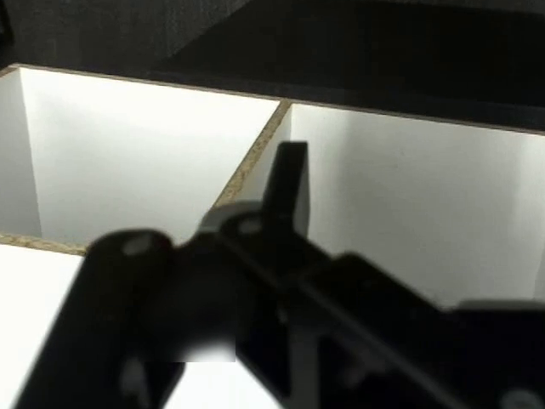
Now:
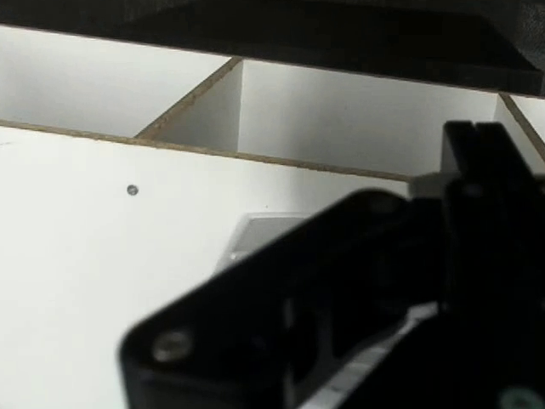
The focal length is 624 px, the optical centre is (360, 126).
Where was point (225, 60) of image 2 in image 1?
[274, 108]
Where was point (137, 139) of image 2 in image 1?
hidden
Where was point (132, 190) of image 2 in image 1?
hidden
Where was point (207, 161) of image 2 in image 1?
hidden
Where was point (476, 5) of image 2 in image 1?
[537, 2]
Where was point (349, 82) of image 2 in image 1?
[407, 128]
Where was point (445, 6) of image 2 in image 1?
[503, 4]
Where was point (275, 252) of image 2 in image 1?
on the gripper
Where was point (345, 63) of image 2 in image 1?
[402, 103]
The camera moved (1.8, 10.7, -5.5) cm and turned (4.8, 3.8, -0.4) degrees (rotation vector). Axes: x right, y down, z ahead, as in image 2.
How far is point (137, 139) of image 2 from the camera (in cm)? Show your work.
Same point in image 1: hidden, so can't triangulate
Depth ≈ 42.7 cm
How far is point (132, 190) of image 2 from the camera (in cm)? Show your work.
Same point in image 1: hidden, so can't triangulate
Depth ≈ 42.6 cm
